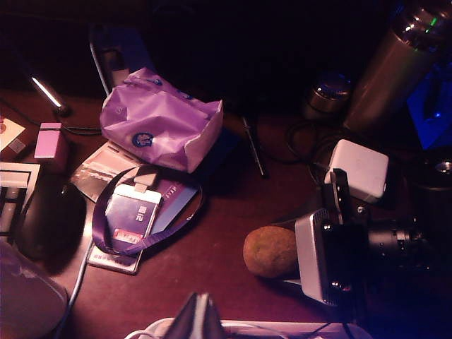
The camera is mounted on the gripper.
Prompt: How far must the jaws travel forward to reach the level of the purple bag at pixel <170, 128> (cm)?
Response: 30.8cm

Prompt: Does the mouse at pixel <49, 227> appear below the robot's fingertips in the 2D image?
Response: nope

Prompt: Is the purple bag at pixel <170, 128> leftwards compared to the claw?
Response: yep

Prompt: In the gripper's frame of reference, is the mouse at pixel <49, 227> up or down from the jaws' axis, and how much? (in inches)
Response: down by 6.0in

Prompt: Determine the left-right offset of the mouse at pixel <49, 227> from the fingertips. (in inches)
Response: left by 7.8in

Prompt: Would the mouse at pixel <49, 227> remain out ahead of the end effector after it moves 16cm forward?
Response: yep

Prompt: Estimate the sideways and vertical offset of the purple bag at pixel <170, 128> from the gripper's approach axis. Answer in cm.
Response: left by 7.0cm, then down by 6.8cm

